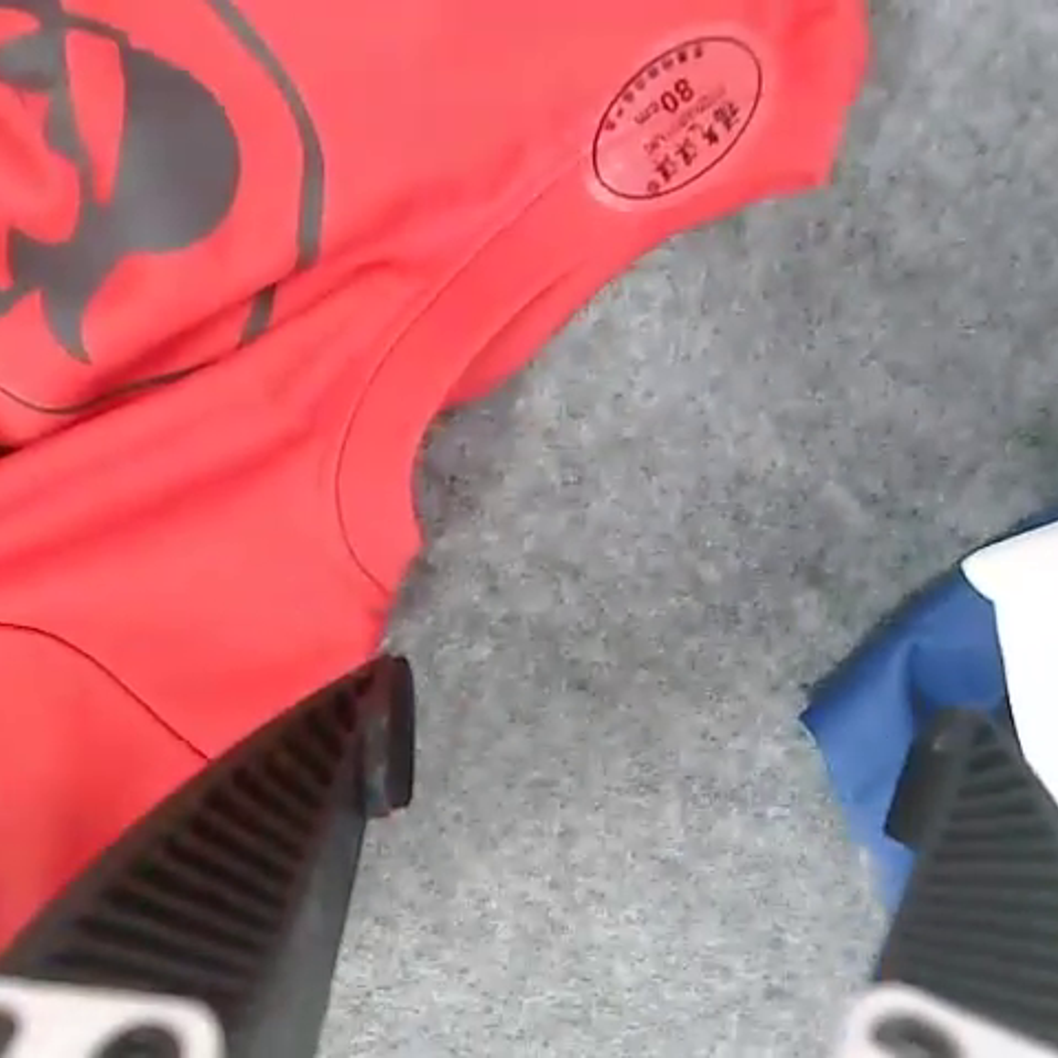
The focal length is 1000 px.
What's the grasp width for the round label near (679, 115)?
2.4 cm

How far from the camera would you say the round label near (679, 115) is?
19.5 cm

